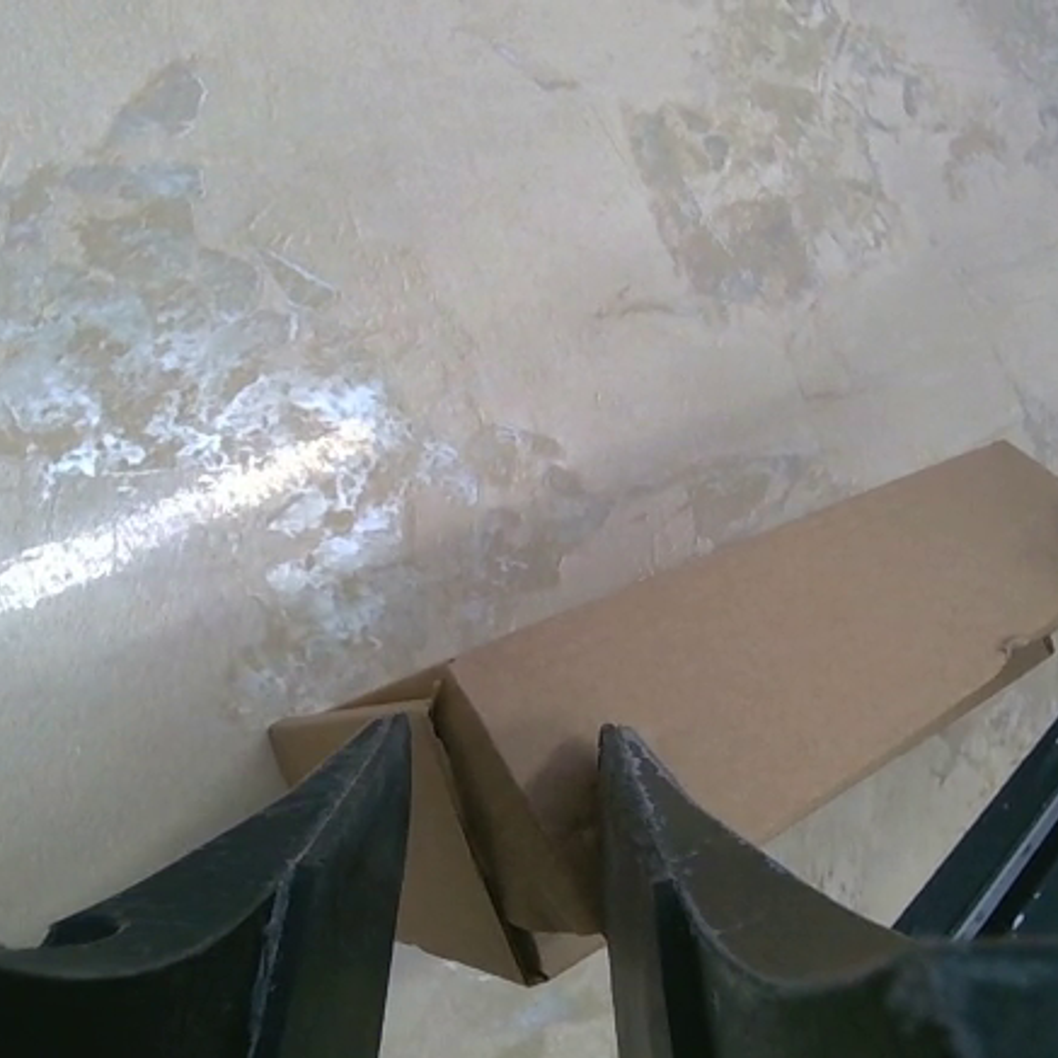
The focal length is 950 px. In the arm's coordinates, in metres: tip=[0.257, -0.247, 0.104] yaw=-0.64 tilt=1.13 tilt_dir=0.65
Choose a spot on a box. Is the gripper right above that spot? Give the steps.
Box: at (775, 664)
Spot straight below the gripper: (500, 744)
Error right in the image ≈ 0.056 m
Error up in the image ≈ 0.015 m
Image right, in the arm's axes = (cos(yaw), sin(yaw)) = (cos(-0.64), sin(-0.64)) = (0.802, -0.597)
Image up, in the arm's axes = (-sin(yaw), cos(yaw)) = (0.597, 0.802)
Move = error right · image right + error up · image up = 0.056 · (0.802, -0.597) + 0.015 · (0.597, 0.802) = (0.054, -0.021) m
Target = tip + move = (0.257, -0.247) + (0.054, -0.021) = (0.311, -0.268) m
Length of the move = √(0.054² + (-0.021)²) = 0.058 m
Lined up (within 0.02 m)? 0.058 ≥ 0.02, so no
